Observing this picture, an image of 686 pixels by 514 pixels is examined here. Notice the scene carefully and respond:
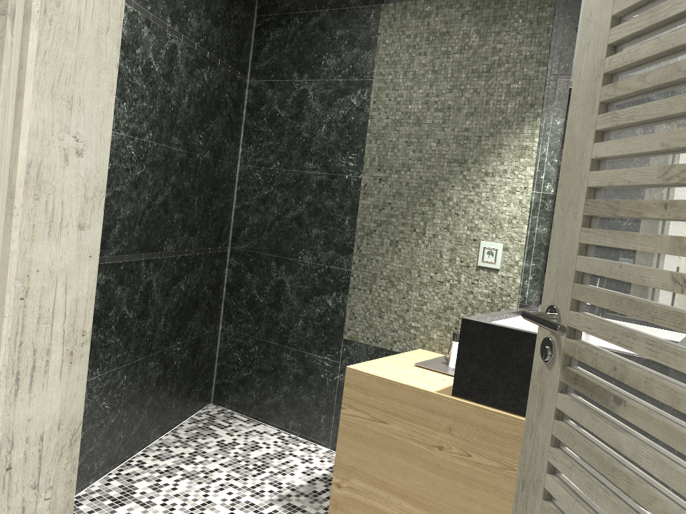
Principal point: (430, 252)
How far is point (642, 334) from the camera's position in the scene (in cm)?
115

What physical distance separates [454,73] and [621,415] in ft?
7.68

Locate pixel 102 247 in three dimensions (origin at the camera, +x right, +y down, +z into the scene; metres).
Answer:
(-1.44, -0.02, 2.57)

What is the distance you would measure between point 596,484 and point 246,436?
2.80 metres

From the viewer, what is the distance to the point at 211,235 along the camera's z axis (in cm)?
364

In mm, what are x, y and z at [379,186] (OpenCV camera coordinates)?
(-291, -377, 3329)

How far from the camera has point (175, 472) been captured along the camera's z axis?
2.95 meters

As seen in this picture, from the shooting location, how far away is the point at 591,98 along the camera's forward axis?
1389 mm

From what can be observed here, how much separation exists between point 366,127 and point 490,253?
107 centimetres

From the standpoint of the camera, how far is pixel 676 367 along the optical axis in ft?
3.34

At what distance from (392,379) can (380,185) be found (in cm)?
125

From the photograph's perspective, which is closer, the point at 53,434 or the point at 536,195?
the point at 53,434

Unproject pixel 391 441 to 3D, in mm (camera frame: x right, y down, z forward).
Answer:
(-168, 804, 2491)

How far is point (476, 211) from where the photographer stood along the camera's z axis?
3.02m

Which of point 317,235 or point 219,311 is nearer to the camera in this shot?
point 317,235

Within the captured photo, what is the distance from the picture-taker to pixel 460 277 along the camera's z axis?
120 inches

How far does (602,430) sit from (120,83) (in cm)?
242

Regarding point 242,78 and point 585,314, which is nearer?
point 585,314

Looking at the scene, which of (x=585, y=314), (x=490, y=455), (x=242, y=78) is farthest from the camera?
(x=242, y=78)

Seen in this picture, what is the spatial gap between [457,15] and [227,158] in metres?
1.70

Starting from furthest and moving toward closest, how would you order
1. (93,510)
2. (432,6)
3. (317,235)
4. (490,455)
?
1. (317,235)
2. (432,6)
3. (93,510)
4. (490,455)

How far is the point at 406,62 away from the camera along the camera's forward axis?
3256 mm

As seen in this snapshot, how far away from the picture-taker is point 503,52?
9.72ft
